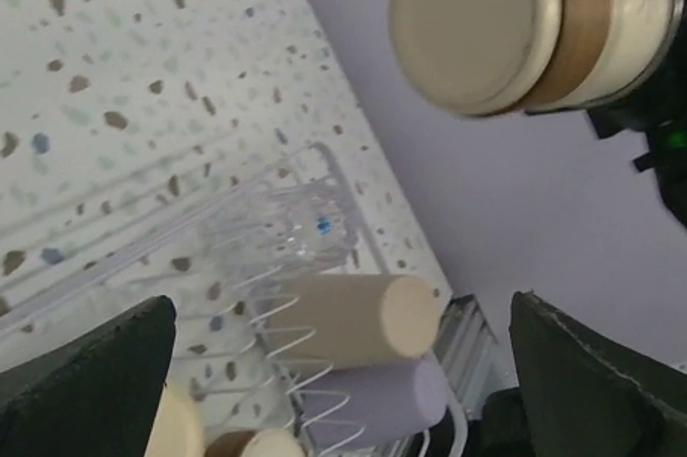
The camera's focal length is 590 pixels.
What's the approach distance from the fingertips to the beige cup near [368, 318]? 14.0 centimetres
